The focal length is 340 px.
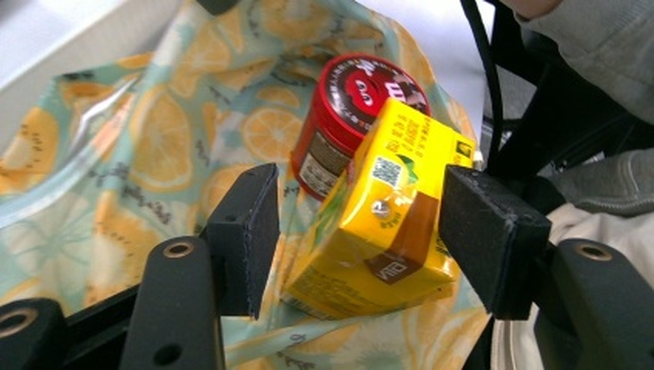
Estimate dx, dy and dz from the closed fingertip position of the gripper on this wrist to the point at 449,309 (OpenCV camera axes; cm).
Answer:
(3.9, 4.7, 2.1)

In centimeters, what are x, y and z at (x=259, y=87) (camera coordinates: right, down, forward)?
(-5.2, -7.6, 25.9)

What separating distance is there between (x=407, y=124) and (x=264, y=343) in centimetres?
10.2

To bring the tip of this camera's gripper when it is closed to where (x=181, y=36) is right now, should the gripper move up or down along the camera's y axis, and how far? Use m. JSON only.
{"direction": "up", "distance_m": 0.068}

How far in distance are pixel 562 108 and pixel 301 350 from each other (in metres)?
0.397

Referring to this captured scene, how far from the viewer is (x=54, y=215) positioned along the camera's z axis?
0.128 meters

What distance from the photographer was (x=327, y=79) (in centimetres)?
17.8

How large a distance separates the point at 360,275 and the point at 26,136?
6.76 inches

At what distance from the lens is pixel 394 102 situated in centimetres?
13.3

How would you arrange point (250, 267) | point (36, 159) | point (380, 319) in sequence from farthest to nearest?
1. point (36, 159)
2. point (380, 319)
3. point (250, 267)

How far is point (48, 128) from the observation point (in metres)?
0.171

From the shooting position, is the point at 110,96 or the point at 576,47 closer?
the point at 110,96

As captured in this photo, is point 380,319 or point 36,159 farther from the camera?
point 36,159

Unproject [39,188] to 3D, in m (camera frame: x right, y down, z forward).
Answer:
(-0.110, 0.001, 0.127)

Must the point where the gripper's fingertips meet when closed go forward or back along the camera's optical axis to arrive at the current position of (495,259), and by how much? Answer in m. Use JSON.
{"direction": "back", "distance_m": 0.040}

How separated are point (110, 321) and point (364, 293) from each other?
0.090 meters

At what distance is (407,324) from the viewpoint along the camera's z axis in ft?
0.398

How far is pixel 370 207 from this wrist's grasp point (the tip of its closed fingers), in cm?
0.9

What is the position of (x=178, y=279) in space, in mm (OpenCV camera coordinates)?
(-27, 17, 61)

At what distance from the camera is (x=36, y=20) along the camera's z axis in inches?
8.99

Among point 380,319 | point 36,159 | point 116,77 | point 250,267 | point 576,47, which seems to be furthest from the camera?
point 576,47

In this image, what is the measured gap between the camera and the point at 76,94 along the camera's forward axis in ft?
0.597

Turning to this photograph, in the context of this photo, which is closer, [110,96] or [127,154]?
[127,154]

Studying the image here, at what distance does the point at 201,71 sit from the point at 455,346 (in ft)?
0.606

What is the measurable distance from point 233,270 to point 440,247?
6.0cm

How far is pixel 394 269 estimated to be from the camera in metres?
0.109

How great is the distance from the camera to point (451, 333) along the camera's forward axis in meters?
0.138
